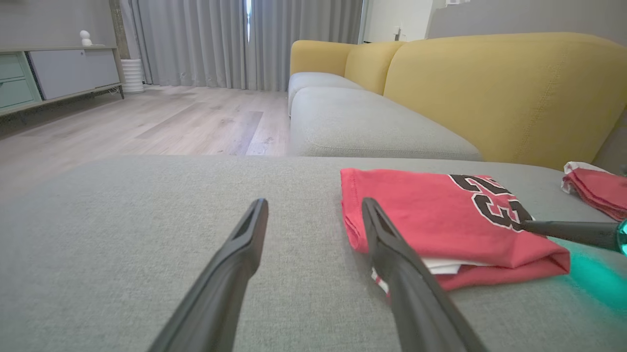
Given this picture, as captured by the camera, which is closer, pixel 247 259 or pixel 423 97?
pixel 247 259

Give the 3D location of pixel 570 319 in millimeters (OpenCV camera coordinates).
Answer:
(216, 113, 186)

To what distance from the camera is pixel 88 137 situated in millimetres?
1430

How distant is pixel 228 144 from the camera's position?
1482mm

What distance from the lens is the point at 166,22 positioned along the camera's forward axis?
2.946 meters

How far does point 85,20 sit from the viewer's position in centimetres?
216.8

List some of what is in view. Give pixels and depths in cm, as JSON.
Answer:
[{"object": "cabinet", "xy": [53, 74], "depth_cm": 157.9}, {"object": "yellow backrest", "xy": [490, 88], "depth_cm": 72.7}, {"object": "garment", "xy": [441, 215], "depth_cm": 23.2}]

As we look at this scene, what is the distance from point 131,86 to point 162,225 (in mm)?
3197

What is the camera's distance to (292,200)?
0.298m

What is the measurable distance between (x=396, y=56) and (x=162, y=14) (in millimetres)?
3136

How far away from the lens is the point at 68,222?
0.243 meters

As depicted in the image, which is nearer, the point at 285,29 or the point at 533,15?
the point at 533,15

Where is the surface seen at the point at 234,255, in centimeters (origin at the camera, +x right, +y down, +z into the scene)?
(-2.5, 2.2, 7.4)

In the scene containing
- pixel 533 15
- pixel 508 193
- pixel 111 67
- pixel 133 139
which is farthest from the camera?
pixel 111 67

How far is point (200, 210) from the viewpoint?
0.268m

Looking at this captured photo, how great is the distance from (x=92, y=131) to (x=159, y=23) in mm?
2290

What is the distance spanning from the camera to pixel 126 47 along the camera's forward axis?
8.347 ft

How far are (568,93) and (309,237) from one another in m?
0.775
